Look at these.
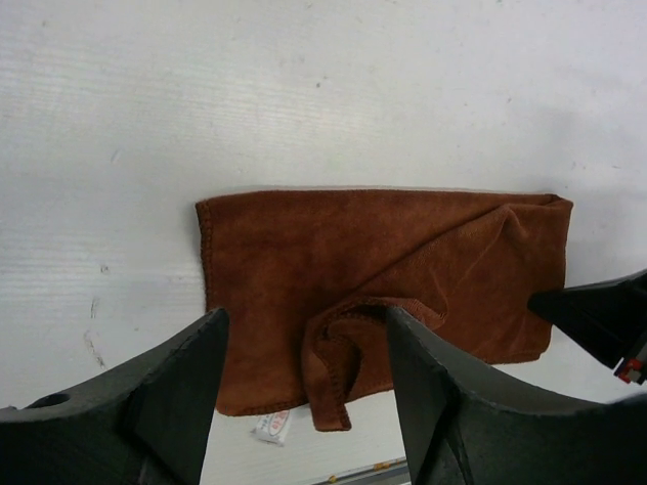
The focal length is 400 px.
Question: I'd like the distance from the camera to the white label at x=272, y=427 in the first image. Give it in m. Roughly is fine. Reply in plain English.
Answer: The camera sees the white label at x=272, y=427 in the first image at a depth of 0.28 m.

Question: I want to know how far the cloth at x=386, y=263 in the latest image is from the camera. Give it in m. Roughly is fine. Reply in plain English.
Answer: Measured from the camera, the cloth at x=386, y=263 in the latest image is 0.29 m away.

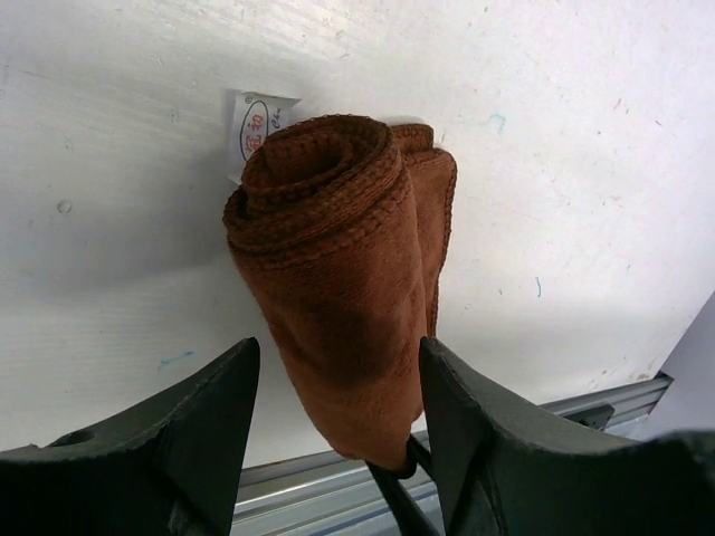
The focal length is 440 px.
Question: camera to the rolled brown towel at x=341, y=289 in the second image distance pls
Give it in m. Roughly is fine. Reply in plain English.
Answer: The rolled brown towel at x=341, y=289 in the second image lies at roughly 0.13 m from the camera.

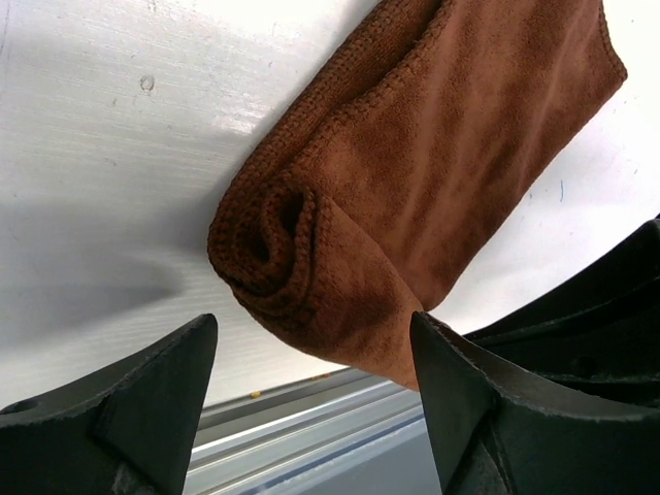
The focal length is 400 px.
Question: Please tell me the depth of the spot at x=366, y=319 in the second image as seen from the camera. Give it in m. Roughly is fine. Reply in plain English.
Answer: Seen from the camera, the spot at x=366, y=319 in the second image lies at a depth of 0.14 m.

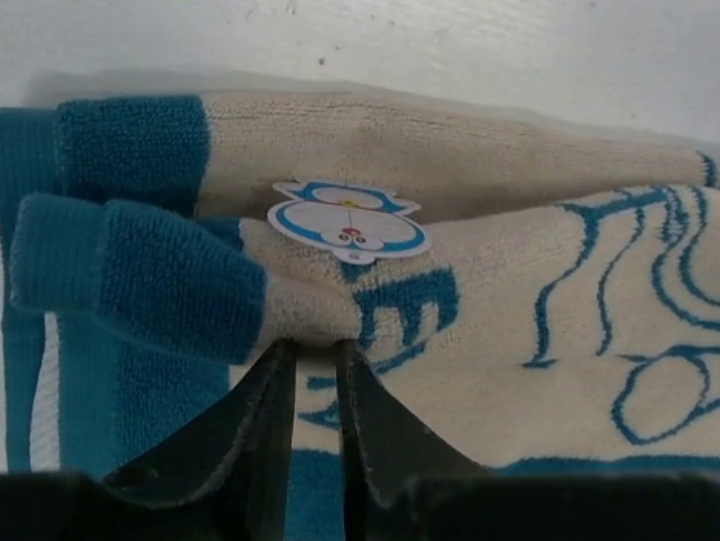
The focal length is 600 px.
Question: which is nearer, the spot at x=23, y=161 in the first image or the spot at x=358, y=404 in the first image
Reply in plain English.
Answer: From the camera's viewpoint, the closer of the spot at x=23, y=161 in the first image and the spot at x=358, y=404 in the first image is the spot at x=23, y=161 in the first image.

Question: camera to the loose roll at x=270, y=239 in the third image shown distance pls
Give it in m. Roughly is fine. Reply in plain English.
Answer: The z-distance from the camera to the loose roll at x=270, y=239 in the third image shown is 0.14 m.

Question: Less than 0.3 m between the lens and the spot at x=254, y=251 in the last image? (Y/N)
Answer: Y.

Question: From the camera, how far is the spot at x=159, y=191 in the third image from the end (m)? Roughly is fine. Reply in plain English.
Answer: The spot at x=159, y=191 in the third image from the end has a depth from the camera of 0.15 m.

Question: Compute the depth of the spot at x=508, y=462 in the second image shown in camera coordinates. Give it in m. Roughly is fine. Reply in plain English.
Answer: The z-distance from the camera to the spot at x=508, y=462 in the second image shown is 0.06 m.

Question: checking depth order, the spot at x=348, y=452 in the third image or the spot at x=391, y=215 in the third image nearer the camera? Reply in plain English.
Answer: From the camera's viewpoint, the closer of the spot at x=348, y=452 in the third image and the spot at x=391, y=215 in the third image is the spot at x=391, y=215 in the third image.

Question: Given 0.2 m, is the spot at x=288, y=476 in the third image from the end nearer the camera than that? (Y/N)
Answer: N.

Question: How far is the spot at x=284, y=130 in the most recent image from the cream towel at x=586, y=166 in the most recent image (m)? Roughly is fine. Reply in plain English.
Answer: The direct distance between the spot at x=284, y=130 in the most recent image and the cream towel at x=586, y=166 in the most recent image works out to 0.11 m.

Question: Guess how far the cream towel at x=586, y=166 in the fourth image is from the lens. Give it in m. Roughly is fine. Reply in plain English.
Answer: The camera's distance to the cream towel at x=586, y=166 in the fourth image comes out to 0.22 m.

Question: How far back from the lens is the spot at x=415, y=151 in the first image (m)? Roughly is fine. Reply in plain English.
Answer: The range from the camera to the spot at x=415, y=151 in the first image is 0.28 m.

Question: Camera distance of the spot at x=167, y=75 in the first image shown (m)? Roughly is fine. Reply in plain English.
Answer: From where the picture was taken, the spot at x=167, y=75 in the first image shown is about 0.21 m away.

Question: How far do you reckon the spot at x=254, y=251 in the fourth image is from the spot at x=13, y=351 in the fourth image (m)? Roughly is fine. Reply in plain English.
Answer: The actual distance between the spot at x=254, y=251 in the fourth image and the spot at x=13, y=351 in the fourth image is close to 0.09 m.

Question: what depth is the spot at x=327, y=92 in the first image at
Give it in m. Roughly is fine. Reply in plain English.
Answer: Measured from the camera, the spot at x=327, y=92 in the first image is 0.25 m away.

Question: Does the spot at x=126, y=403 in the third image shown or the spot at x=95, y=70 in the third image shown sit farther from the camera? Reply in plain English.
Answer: When the spot at x=126, y=403 in the third image shown and the spot at x=95, y=70 in the third image shown are compared by camera distance, the farther is the spot at x=95, y=70 in the third image shown.

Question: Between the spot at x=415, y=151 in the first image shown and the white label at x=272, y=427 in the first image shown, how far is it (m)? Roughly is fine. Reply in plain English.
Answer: Measured in 3D, the distance from the white label at x=272, y=427 in the first image shown to the spot at x=415, y=151 in the first image shown is 0.22 m.

